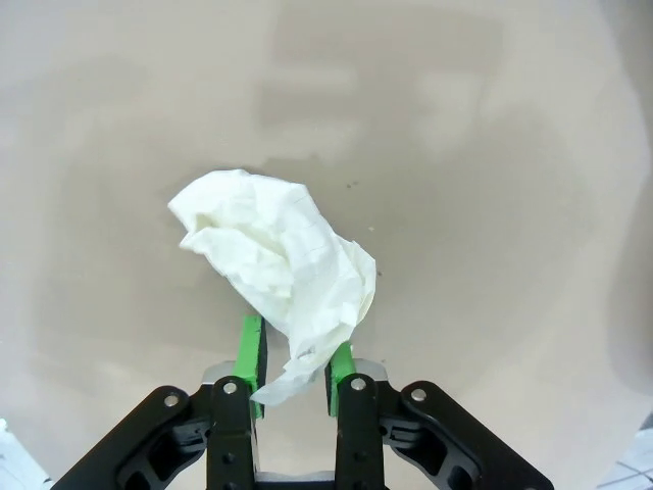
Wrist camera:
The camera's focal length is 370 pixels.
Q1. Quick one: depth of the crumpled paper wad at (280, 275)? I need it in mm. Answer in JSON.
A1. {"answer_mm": 125}

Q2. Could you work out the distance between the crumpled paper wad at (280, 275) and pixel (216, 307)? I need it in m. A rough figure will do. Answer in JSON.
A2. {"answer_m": 0.05}

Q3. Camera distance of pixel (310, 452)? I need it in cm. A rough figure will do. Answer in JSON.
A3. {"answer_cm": 20}

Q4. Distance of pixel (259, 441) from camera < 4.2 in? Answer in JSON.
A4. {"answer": false}

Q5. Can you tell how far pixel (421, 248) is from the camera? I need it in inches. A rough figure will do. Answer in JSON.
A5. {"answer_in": 5}

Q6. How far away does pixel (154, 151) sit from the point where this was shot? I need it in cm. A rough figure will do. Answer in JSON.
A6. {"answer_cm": 13}

